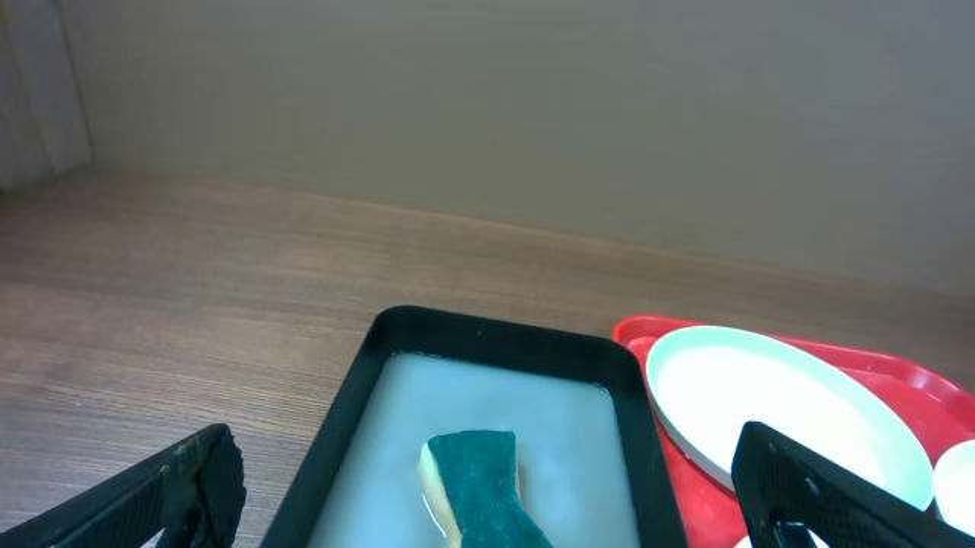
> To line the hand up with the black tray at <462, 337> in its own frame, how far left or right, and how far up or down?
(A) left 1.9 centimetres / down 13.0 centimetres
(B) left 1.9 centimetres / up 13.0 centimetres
(A)
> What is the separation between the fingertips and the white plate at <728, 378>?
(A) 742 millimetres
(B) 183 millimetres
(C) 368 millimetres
(C)
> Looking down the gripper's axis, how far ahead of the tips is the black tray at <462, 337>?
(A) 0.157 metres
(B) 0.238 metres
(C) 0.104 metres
(B)
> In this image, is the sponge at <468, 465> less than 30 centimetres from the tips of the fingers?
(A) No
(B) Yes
(B)
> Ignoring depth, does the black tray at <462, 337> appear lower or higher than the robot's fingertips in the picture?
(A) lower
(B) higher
(B)
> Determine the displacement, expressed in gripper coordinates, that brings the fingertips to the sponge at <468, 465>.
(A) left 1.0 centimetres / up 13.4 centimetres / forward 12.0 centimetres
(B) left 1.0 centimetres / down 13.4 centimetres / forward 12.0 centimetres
(B)
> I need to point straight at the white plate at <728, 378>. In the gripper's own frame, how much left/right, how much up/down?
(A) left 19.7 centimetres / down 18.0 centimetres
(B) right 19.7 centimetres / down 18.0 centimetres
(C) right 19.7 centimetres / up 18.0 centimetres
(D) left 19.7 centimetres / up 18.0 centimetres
(B)
